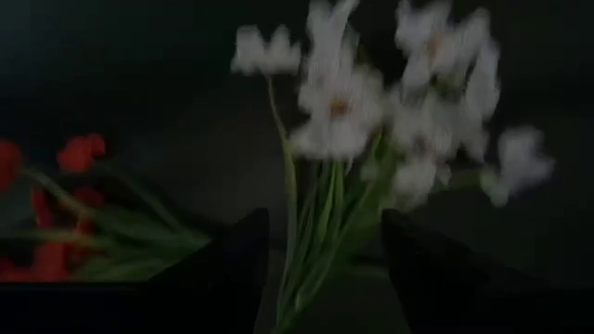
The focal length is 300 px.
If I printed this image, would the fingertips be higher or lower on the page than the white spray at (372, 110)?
lower

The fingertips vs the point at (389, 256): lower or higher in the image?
higher

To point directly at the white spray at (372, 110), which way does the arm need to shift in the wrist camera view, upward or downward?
up

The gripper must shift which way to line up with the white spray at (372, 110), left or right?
right

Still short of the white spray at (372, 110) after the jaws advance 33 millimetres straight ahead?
yes

